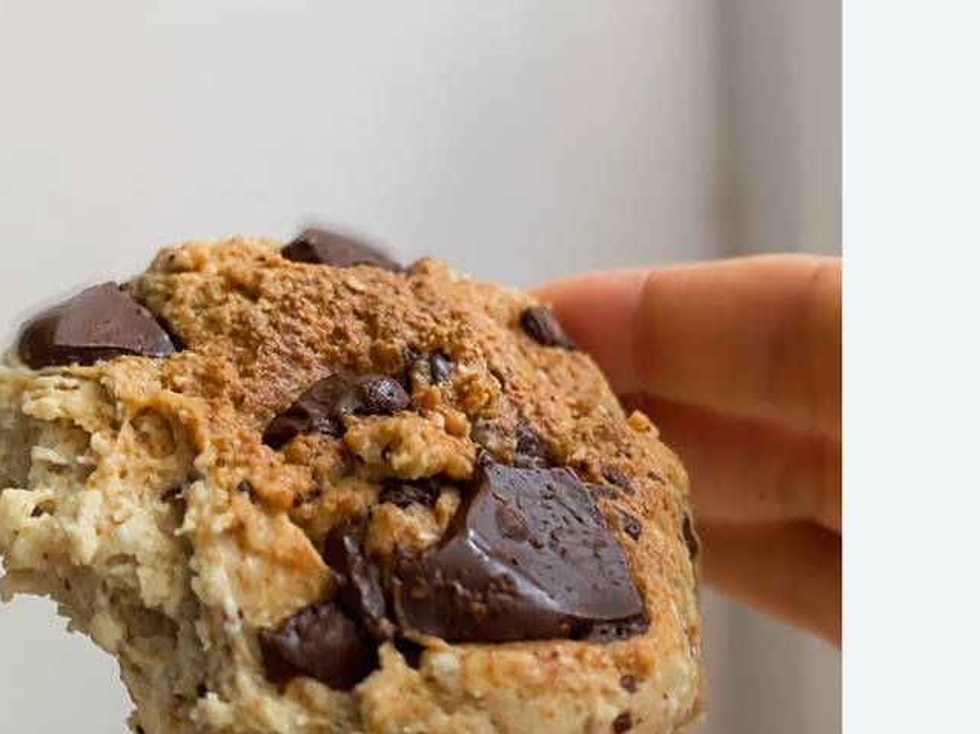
[request] Depth of the dark chocolate chunk at [523, 564] from the viewer, in millimeters?
[reply] 143 mm
[request] Work out how far the point at [111, 329] is from the camera's viewpoint. Give it in millimeters.
[reply] 155 mm
[request] Depth reading at the point at [198, 372], in millimeters?
[reply] 153 mm
[request] Is it the point at [94, 91] or the point at [206, 548] that's closer to the camera?
[reply] the point at [206, 548]
[request] Checking: how far is the dark chocolate chunk at [523, 564] from the point at [206, 548], in millimeters?
[reply] 26 mm
[request] Give the 3D distance separating the point at [198, 372] and the point at [94, 91]. Give it in millimeters.
[reply] 57 mm
